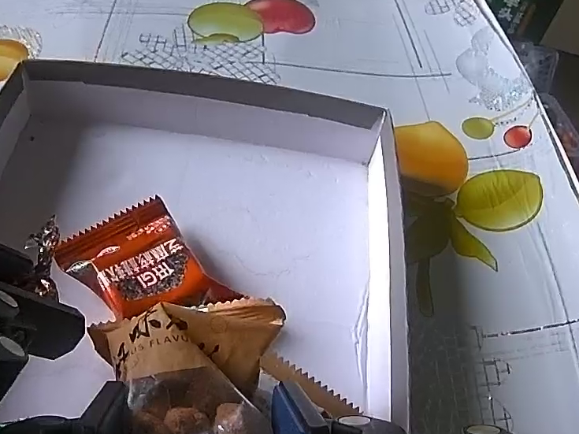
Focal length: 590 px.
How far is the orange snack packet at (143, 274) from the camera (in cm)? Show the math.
Actual size ≈ 4.3 cm
Edges: (108, 304), (184, 241)
Size in the image = √((184 − 108)² + (304 − 241)²) = 99 px
Depth = focal length × actual size ÷ size in the image = 590 × 4.3 ÷ 99 = 25.6 cm
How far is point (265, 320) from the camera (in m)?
0.160
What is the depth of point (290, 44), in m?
0.379
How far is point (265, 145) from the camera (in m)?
0.310
